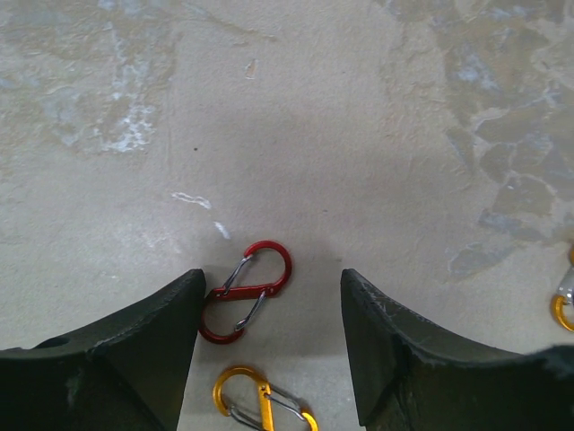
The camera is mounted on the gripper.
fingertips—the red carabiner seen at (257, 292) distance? about 0.011 metres
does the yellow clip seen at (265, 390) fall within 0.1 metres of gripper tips yep
